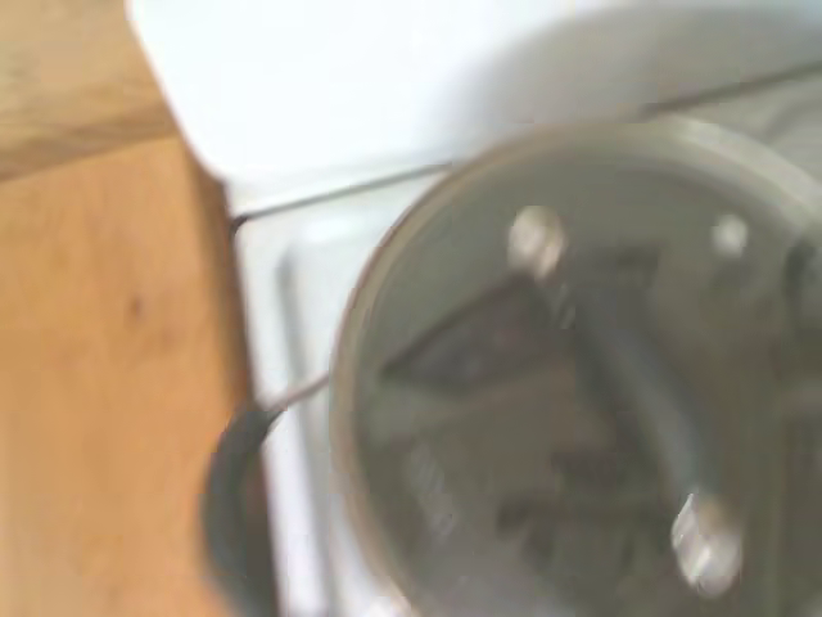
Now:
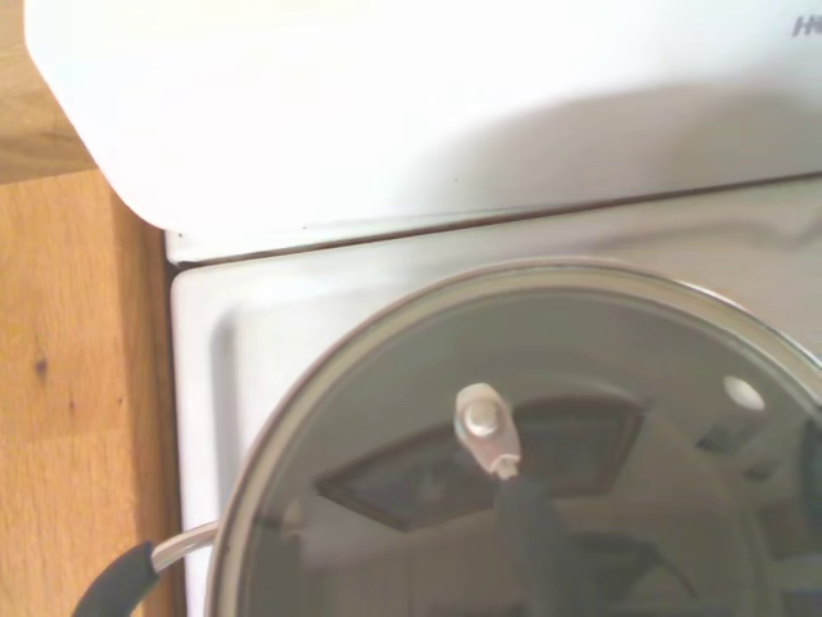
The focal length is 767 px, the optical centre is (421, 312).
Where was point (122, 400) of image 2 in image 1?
[207, 324]
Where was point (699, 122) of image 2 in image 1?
[669, 43]
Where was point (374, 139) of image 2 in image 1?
[403, 78]
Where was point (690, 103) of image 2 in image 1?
[660, 25]
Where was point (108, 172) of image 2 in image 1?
[187, 124]
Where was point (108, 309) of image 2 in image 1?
[188, 252]
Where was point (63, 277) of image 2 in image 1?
[147, 229]
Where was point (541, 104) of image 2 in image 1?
[538, 35]
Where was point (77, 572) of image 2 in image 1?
[182, 469]
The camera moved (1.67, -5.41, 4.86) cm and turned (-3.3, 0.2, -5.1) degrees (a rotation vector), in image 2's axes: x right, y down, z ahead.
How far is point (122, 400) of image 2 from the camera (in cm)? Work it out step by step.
In image 1: (207, 324)
Lens distortion: small
With the camera's turn undone = (207, 324) rotated by (3.3, -0.2, 5.1) degrees = (206, 261)
Disparity in y = 261 - 400 = -139 px
Pixels from centre = 261 - 312 = -51 px
Depth = (focal length × move down - pixels from centre × move ahead) / disparity = (767 × (-5.41) - (-51) × 4.86) / (-139) = (-4149.47 - (-247.86)) / (-139) = -3901.61 / (-139) = 28.1 cm
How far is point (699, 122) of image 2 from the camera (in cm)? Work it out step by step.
In image 1: (669, 43)
Lens distortion: small
With the camera's turn undone = (669, 43) rotated by (3.3, -0.2, 5.1) degrees = (697, 16)
Disparity in y = 16 - 122 = -106 px
Pixels from centre = 16 - 312 = -296 px
Depth = (focal length × move down - pixels from centre × move ahead) / disparity = (767 × (-5.41) - (-296) × 4.86) / (-106) = (-4149.47 - (-1438.56)) / (-106) = -2710.91 / (-106) = 25.6 cm
